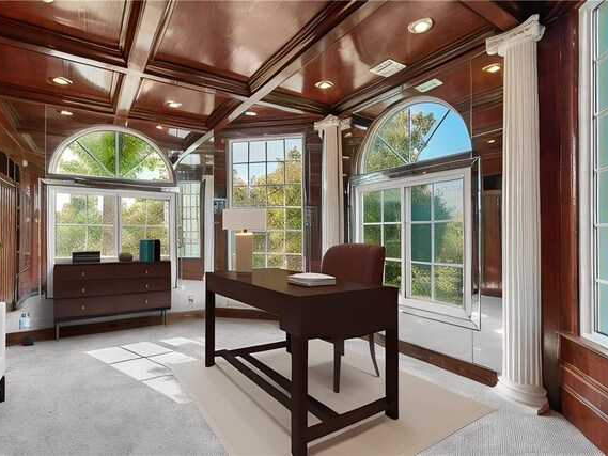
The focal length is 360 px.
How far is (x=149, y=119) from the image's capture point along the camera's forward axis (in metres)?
4.59

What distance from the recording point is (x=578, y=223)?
234 centimetres

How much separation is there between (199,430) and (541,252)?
2.52 meters

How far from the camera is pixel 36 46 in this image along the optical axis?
2.77 meters

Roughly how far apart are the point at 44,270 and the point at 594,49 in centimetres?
537

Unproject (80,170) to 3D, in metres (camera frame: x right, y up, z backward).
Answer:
(-2.79, 0.72, -4.36)

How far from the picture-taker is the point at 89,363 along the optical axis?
3160 millimetres

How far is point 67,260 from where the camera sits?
428cm

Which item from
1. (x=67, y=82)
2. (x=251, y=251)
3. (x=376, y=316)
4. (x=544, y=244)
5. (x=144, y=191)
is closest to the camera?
(x=376, y=316)

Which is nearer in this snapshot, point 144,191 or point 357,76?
point 357,76

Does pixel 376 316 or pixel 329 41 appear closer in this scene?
pixel 376 316

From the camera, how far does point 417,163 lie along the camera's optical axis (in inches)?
142

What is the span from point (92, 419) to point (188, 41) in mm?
2881

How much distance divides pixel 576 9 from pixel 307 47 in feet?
5.96

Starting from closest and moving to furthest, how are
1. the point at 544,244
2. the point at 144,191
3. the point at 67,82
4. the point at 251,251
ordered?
the point at 544,244 < the point at 251,251 < the point at 67,82 < the point at 144,191

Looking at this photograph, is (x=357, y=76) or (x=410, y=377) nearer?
(x=410, y=377)

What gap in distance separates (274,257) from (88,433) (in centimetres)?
309

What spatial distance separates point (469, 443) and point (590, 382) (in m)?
0.81

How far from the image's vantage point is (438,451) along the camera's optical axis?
75.7 inches

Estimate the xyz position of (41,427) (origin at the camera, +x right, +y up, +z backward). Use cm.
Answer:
(-157, -119, -208)

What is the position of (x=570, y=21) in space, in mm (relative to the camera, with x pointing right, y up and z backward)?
(1712, 1329, -2355)

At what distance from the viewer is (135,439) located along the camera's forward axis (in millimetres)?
1986

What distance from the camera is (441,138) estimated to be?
3433mm
